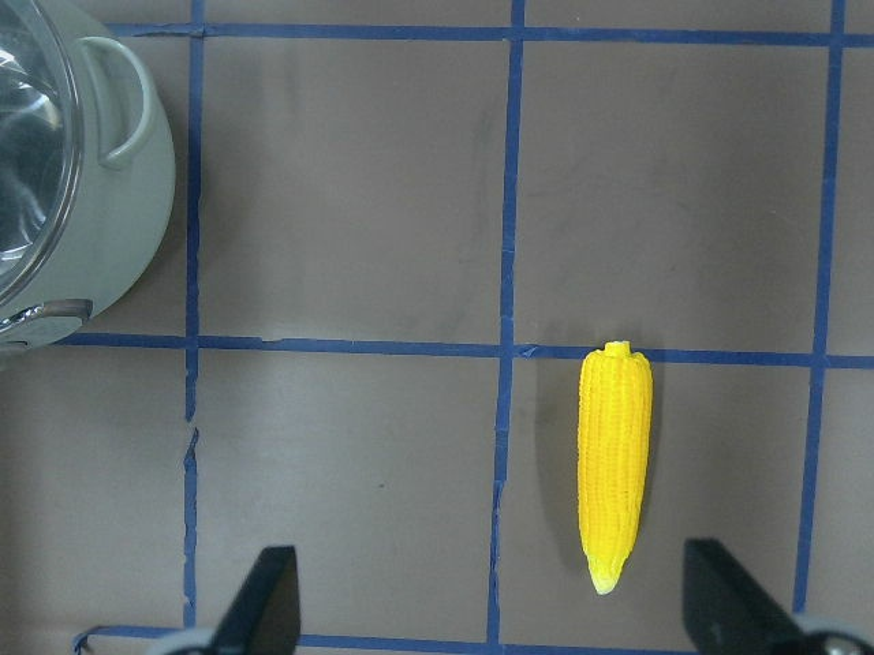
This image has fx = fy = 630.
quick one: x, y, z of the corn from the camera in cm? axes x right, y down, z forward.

(12.3, 3.2, 44.2)

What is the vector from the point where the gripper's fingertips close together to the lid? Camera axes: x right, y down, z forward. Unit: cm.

(-28.6, -21.6, 27.0)

